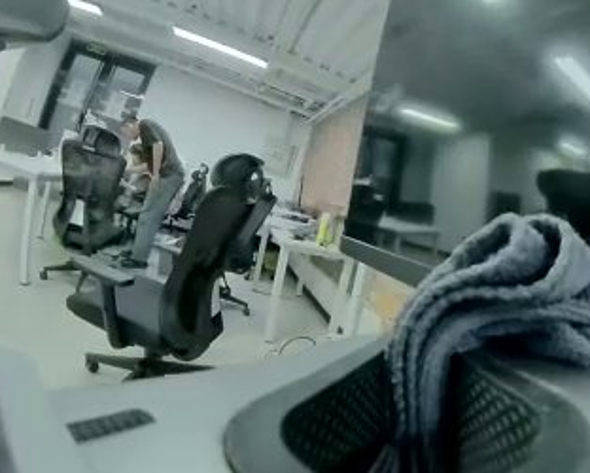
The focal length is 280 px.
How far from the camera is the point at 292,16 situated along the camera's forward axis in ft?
8.714

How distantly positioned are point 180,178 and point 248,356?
181.4 centimetres

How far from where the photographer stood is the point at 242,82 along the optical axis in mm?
4569

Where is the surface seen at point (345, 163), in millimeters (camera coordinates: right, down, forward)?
(542, -833, 3212)

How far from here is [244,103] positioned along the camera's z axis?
15.903 feet

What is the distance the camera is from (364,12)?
2194mm

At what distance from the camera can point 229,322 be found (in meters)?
2.434

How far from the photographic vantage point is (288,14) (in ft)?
8.654

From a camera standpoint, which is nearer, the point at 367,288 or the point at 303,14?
the point at 367,288

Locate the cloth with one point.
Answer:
(490, 305)

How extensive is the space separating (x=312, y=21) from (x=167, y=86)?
298.5 centimetres

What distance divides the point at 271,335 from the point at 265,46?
3.389 meters

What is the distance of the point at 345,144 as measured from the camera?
11.087 ft

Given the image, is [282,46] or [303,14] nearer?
[303,14]

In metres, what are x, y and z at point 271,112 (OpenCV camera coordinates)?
(-0.511, -2.134, 4.962)

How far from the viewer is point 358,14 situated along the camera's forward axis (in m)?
2.256

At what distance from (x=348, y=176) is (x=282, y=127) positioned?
2.535 m
